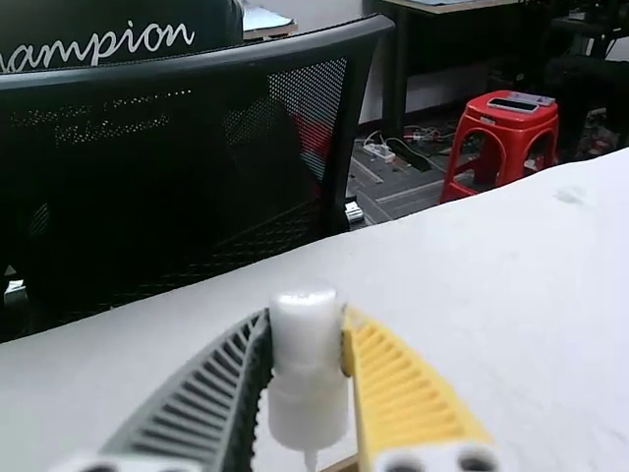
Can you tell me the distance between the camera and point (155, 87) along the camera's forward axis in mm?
358

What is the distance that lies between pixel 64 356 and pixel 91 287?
8.76 inches

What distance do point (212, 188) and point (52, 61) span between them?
30.9 cm

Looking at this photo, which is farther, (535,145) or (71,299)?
(535,145)

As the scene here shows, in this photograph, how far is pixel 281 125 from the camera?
19.69 inches

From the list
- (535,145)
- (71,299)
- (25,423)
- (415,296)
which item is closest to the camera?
(25,423)

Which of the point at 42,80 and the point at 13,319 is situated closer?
the point at 42,80

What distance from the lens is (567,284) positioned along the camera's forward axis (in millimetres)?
383

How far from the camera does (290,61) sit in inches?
16.33

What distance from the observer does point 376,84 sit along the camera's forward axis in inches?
86.69

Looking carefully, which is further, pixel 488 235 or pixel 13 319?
pixel 13 319

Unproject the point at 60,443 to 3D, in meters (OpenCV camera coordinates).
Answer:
(-0.170, 0.139, 0.296)

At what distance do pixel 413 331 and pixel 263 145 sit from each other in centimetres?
27.8

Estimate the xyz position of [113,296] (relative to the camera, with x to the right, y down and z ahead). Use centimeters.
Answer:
(-25.9, 7.8, 57.2)

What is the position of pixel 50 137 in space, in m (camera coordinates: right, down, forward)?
(-0.240, -0.089, 0.404)

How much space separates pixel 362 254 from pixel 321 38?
0.682 ft

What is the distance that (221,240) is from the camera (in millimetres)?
591

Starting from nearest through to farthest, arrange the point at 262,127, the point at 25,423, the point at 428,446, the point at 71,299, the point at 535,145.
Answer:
the point at 428,446 → the point at 25,423 → the point at 262,127 → the point at 71,299 → the point at 535,145

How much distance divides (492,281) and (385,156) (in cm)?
172.8

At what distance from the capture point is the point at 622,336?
336mm

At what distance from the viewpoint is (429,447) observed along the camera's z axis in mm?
79

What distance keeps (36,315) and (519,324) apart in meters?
0.588

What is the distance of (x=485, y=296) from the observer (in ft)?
1.241
